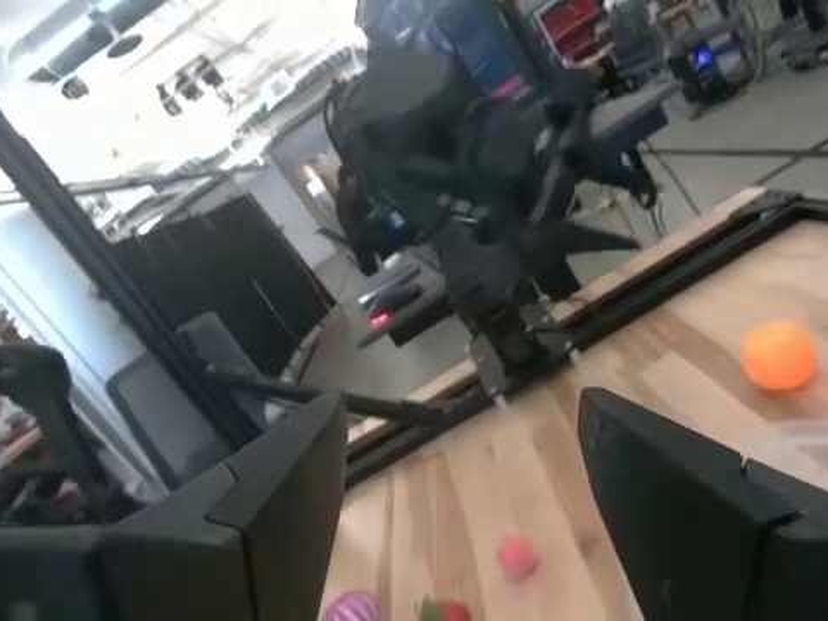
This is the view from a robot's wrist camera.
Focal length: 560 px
Along the approach vector, what's the offset from the TCP to the orange ball at 778,347? Round it. Write numbers in words. Thirty-one centimetres.
What's the lateral misalignment of the orange ball at 778,347 relative to the jaws? Round it. Write numbers in words. Twenty-eight centimetres right.
